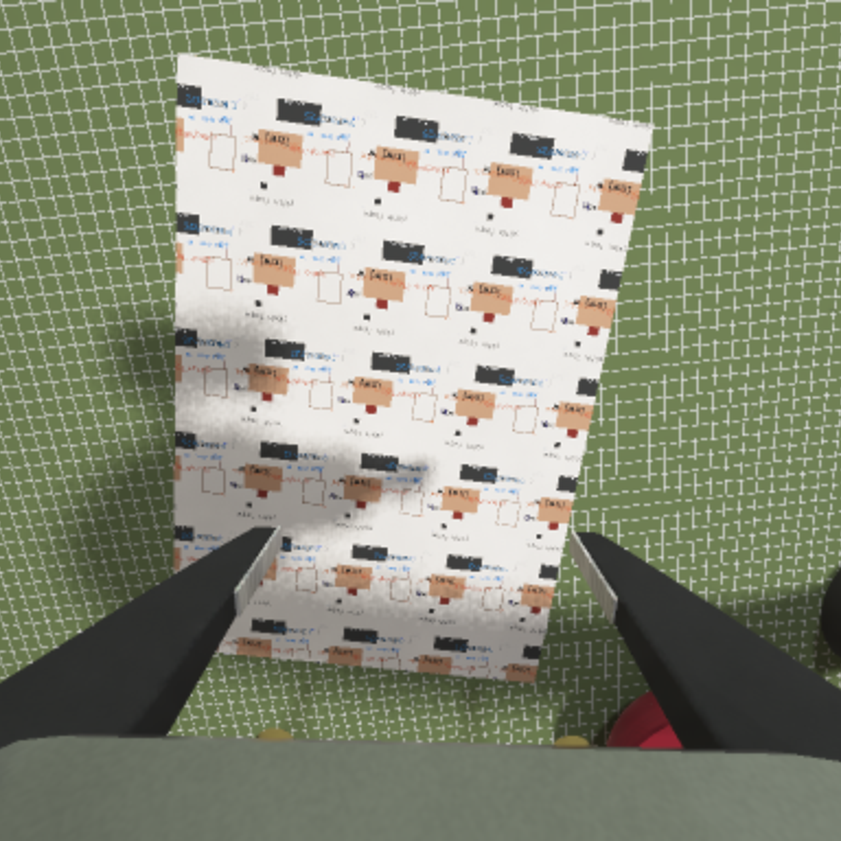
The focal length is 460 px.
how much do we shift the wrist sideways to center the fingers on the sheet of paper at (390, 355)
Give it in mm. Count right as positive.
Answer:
-18
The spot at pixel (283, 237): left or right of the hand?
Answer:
left
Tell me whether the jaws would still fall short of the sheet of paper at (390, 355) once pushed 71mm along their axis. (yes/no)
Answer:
yes
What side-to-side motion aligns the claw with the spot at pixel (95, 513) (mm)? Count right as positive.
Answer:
-175
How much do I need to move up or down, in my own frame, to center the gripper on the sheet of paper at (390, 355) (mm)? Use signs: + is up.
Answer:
+40
